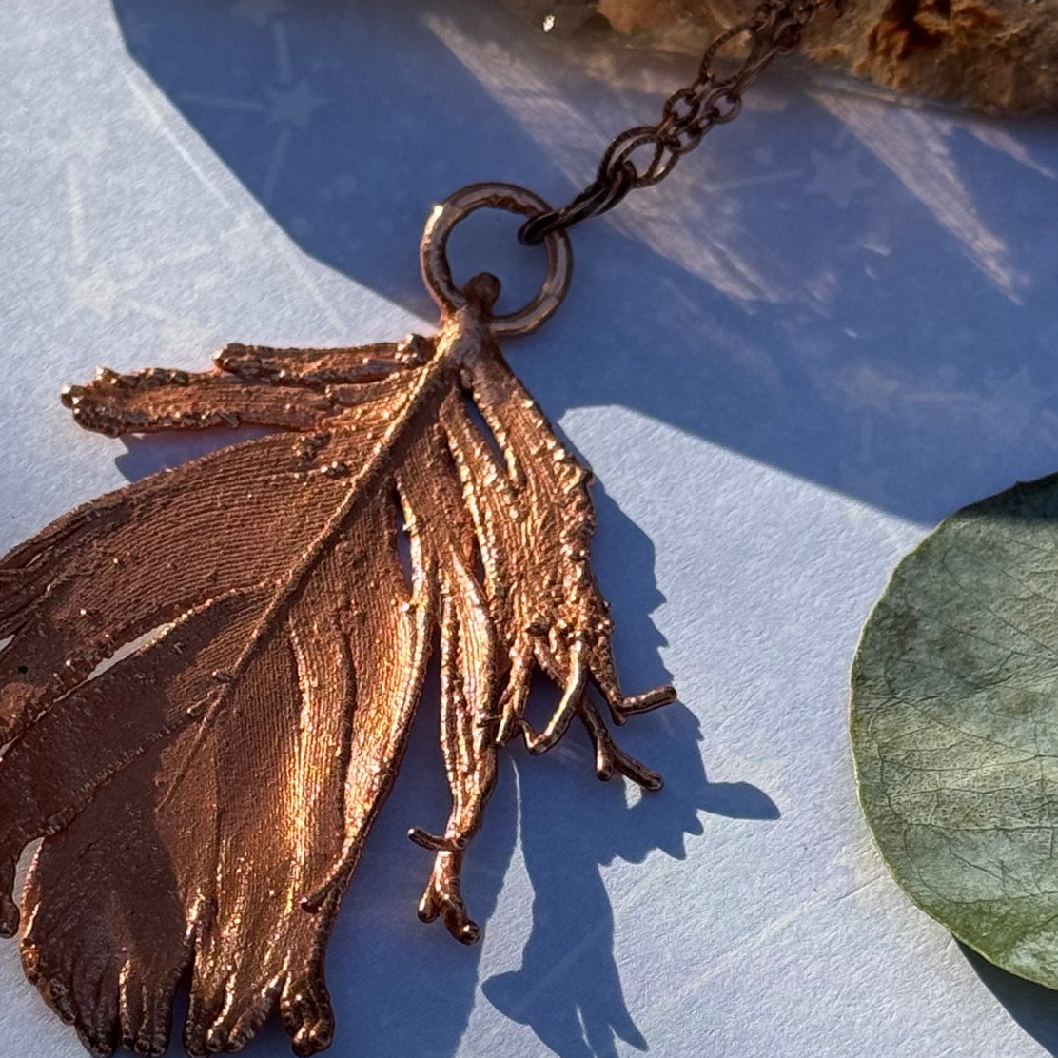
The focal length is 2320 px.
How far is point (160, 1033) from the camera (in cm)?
12.2
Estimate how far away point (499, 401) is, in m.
0.135
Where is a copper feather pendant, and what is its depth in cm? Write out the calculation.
Pixel: (261, 667)
Endpoints: (20, 949), (563, 241)
Apparent size = √((563 - 20)² + (949 - 241)²) = 892 px
True size ≈ 4.9 cm
Distance = focal length · true size / apparent size = 2320 · 4.9 / 892 = 12.7 cm
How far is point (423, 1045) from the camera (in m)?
0.124
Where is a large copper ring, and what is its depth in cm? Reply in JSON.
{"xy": [511, 205], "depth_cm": 13.8}
